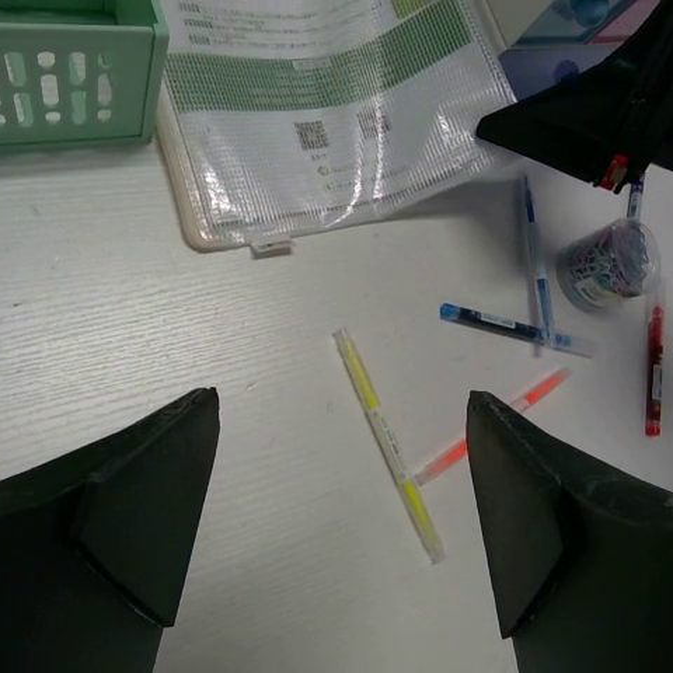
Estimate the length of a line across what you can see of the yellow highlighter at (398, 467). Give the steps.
Physical size: about 15.5 cm
Edges: (339, 329), (439, 561)
Size in the image = sqrt((439 - 339)^2 + (561 - 329)^2) = 253 px
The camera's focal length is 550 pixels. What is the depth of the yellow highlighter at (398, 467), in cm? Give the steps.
Distance = focal length * physical size / size in the image = 550 * 15.5 / 253 = 33.7 cm
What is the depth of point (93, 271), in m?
0.29
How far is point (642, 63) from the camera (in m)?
0.30
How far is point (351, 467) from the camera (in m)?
0.33
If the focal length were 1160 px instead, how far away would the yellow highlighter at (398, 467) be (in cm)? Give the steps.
Distance = focal length * physical size / size in the image = 1160 * 15.5 / 253 = 71.1 cm
